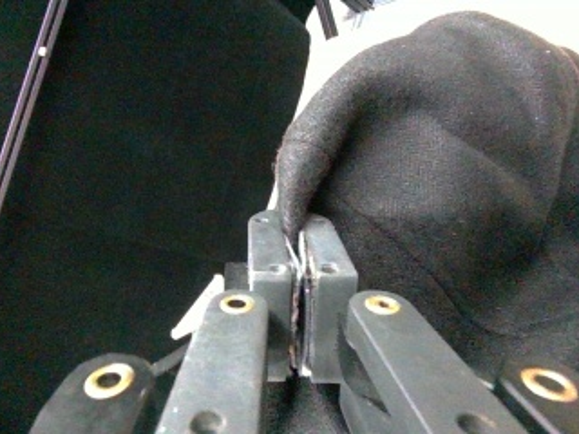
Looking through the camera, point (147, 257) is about 123.1 centimeters away.
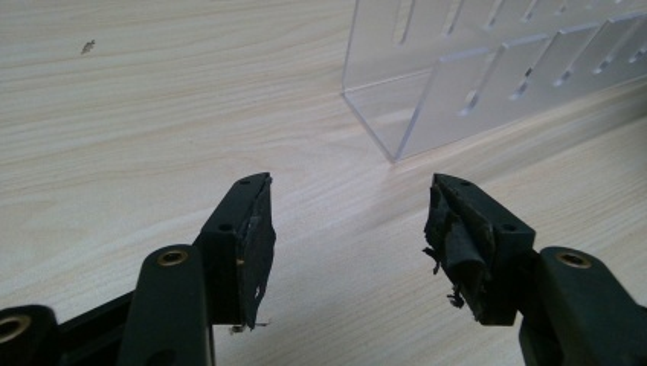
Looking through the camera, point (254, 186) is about 9.1 centimeters away.
